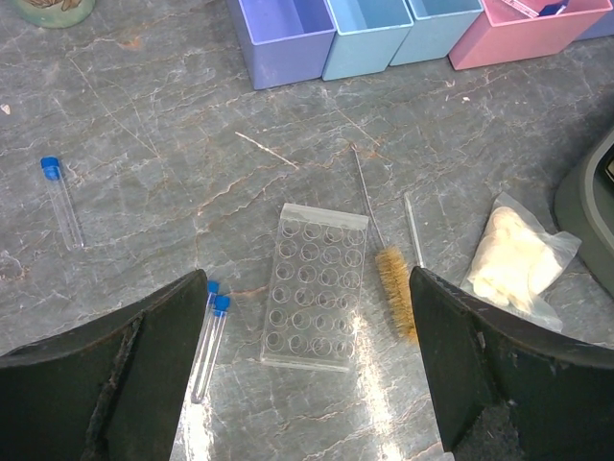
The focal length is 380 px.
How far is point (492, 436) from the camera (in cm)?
8.2
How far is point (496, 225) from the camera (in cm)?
37.2
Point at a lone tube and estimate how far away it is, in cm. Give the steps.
Position in the image: (62, 202)
Edges: (47, 157), (75, 247)
Apparent size = sqrt((75 - 47)^2 + (247 - 157)^2) = 94 px
Actual size: about 8.0 cm
Distance = focal length * actual size / apparent size = 380 * 8.0 / 94 = 32.3 cm
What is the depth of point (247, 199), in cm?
35.0
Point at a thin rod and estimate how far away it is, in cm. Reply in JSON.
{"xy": [413, 230], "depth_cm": 37.0}
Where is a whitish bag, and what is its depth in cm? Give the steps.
Position in the image: (518, 254)
Edges: (480, 242), (561, 274)
Apparent size = sqrt((561 - 480)^2 + (274 - 242)^2) = 87 px
Actual size: about 8.6 cm
Distance = focal length * actual size / apparent size = 380 * 8.6 / 87 = 37.6 cm
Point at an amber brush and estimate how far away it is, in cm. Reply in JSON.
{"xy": [395, 289], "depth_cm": 34.2}
